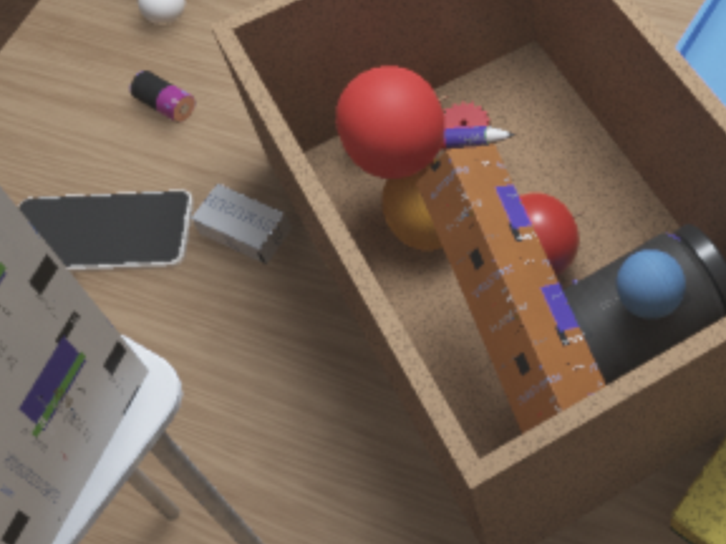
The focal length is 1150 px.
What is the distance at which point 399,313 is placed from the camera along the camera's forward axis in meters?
0.864

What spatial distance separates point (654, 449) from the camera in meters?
0.732

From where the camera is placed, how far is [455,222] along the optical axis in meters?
0.723

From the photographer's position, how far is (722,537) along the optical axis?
2.359ft

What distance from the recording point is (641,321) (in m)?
0.719

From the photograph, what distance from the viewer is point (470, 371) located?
83.2 cm

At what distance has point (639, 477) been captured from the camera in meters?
0.766

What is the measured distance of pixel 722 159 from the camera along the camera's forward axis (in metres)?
0.722

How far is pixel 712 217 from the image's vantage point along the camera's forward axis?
0.787 meters

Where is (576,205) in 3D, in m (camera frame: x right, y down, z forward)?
(0.166, -0.051, 0.882)
